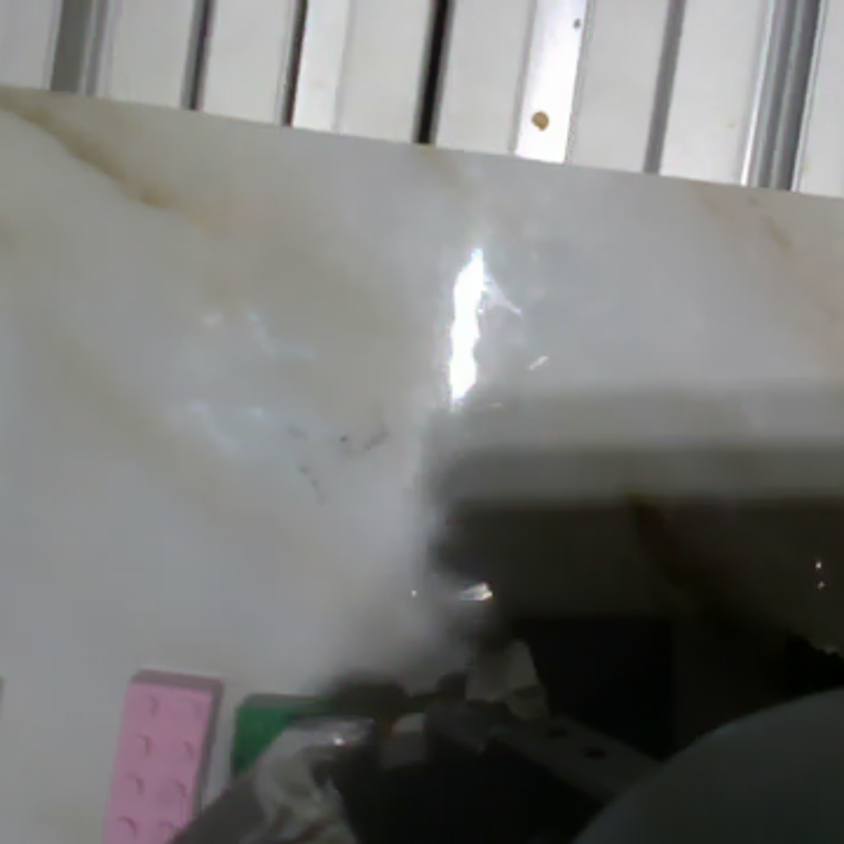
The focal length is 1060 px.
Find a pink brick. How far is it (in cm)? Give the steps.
Position in the image: (169, 713)
Edges: (119, 753), (202, 770)
Apparent size = √((202 − 119)² + (770 − 753)²) = 85 px
Physical size ≈ 1.6 cm
Distance from the camera = focal length × physical size ÷ apparent size = 1060 × 1.6 ÷ 85 = 20.0 cm
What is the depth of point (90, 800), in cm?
21.0
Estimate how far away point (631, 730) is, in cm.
21.0
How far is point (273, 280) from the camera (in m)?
0.21
